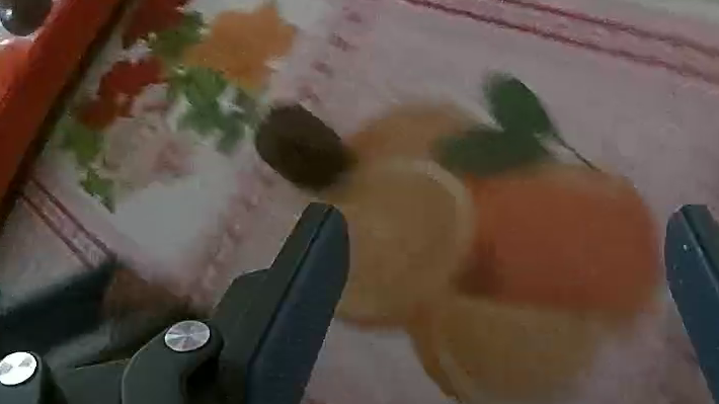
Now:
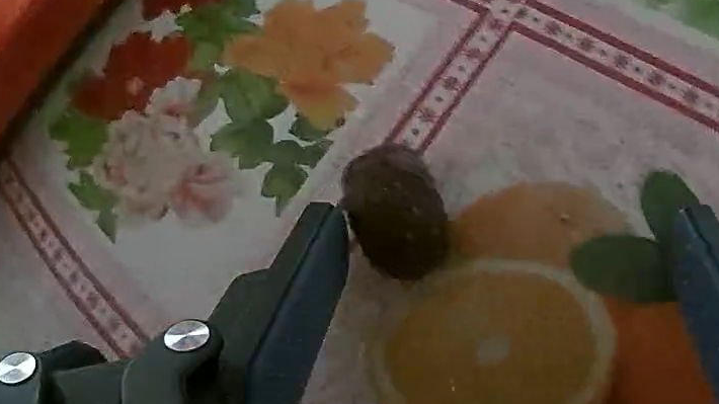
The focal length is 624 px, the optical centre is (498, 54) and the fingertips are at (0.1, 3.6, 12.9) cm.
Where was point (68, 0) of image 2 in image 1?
[61, 46]
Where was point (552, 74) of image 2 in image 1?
[416, 23]
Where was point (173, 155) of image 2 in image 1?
[152, 140]
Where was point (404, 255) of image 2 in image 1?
[311, 175]
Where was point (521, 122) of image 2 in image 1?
[393, 62]
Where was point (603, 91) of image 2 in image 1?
[456, 28]
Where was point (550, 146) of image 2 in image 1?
[416, 75]
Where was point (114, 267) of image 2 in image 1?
[116, 234]
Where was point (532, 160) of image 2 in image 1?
[402, 88]
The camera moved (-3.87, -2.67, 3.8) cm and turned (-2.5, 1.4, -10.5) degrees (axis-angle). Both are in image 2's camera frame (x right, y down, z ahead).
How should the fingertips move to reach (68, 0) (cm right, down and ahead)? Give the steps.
Same point in image 1: (61, 46)
Lens distortion: too large to triangulate
Depth ≈ 14.6 cm
Right of the camera ≈ -12.2 cm
Down from the camera ≈ -1.5 cm
Offset = (right, down, depth) - fingertips = (-12.2, -1.5, 14.6) - (0.1, 3.6, 12.9) = (-12.3, -5.1, 1.7) cm
Would closing now pinch that exact spot? no
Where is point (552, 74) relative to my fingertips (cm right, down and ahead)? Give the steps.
Same point in image 1: (416, 23)
Lens distortion: small
Corrected for the turn = (416, 23) rotated by (2.5, -1.4, 10.5) degrees = (410, -20)
Shift in x = 410 - 552 = -142 px
Pixels from centre = 410 - 498 = -88 px
Depth = (focal length × move right - pixels from centre × move ahead) / shift = (624 × (-3.87) - (-88) × 3.8) / (-142) = (-2414.88 - (-334.4)) / (-142) = -2080.48 / (-142) = 14.7 cm
Right of the camera = (x - centre x) × depth / focal length = (552 - 498) × 14.7 / 624 = 1.3 cm
Down from the camera = (y - centre y) × depth / focal length = (74 - 54) × 14.7 / 624 = 0.5 cm
Offset = (right, down, depth) - fingertips = (1.3, 0.5, 14.7) - (0.1, 3.6, 12.9) = (1.2, -3.1, 1.8) cm
Would closing now pinch that exact spot? no
